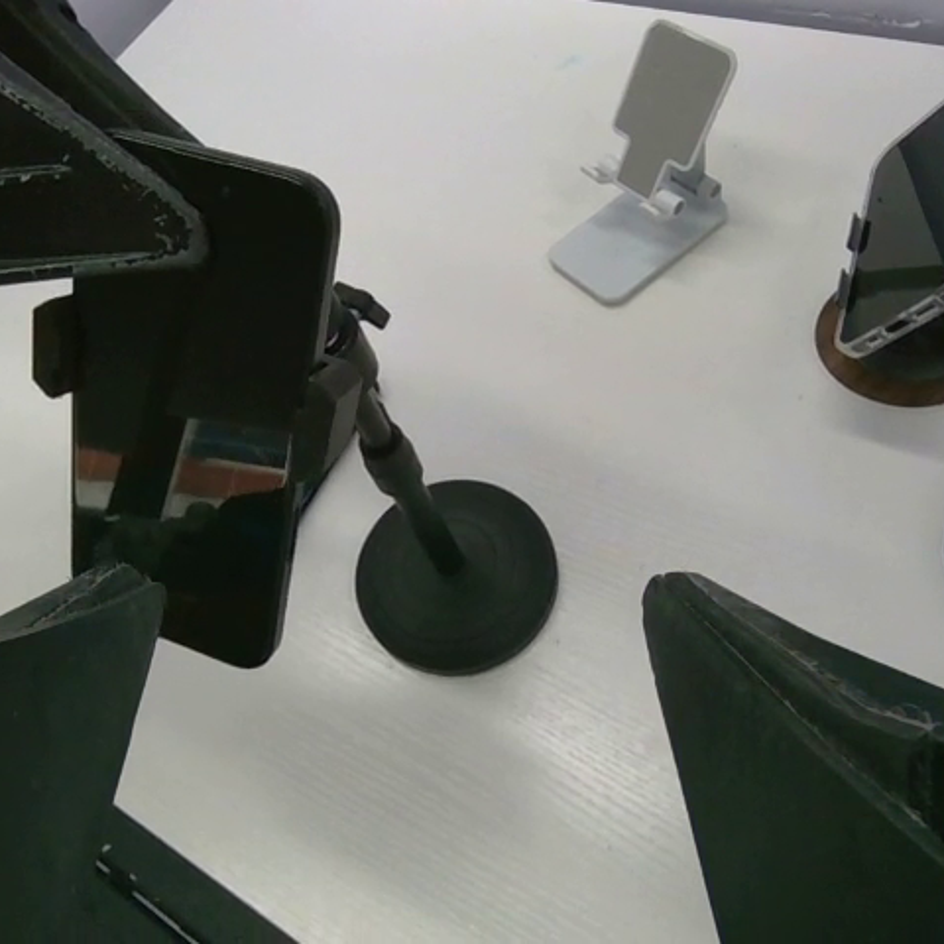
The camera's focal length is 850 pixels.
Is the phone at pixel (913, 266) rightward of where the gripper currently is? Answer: Yes.
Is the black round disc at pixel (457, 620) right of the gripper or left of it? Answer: The lateral correction needed for the black round disc at pixel (457, 620) is to the right.
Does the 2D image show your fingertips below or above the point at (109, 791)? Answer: In the 2D image, the fingertips are above the point at (109, 791).
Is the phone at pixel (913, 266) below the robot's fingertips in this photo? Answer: No.
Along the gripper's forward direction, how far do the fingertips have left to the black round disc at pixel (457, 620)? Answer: The remaining forward travel before the fingers are even with the black round disc at pixel (457, 620) is 14.9 cm.
